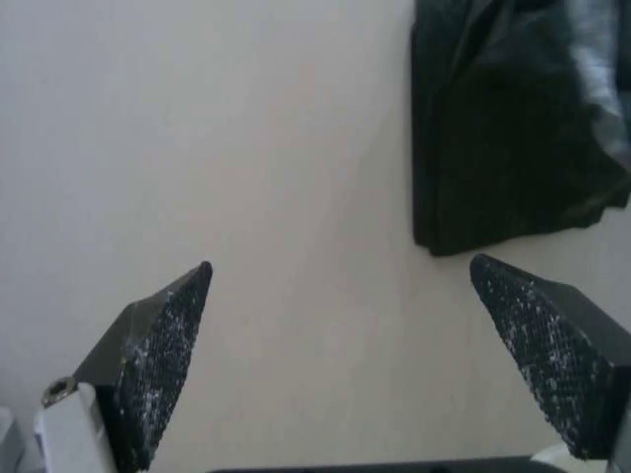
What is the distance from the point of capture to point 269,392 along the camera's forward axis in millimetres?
613

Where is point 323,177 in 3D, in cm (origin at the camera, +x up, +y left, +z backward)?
(7.4, -1.1, -49.6)

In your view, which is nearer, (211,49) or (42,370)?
(211,49)

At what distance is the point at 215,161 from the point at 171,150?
0.220 feet

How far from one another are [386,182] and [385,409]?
0.33 metres

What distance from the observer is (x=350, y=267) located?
53.9cm

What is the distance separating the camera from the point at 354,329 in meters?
0.57

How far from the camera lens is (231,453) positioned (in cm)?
66.2

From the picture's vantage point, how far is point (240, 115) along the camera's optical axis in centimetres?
47.0

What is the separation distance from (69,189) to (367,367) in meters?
0.55

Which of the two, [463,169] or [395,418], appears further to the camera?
[395,418]

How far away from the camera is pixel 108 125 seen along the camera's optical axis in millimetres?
476

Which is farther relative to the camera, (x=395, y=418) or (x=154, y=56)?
(x=395, y=418)

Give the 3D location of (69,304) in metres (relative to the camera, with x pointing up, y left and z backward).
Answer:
(-0.083, 0.434, -0.562)

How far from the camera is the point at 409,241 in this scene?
1.724ft

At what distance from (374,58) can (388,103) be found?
1.98 inches

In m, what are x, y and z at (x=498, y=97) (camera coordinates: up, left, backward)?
(0.139, -0.234, -0.412)

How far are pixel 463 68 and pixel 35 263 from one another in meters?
0.70

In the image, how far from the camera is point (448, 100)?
0.42 meters

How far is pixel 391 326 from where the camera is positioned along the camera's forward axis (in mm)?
570

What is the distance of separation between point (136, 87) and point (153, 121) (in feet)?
0.14
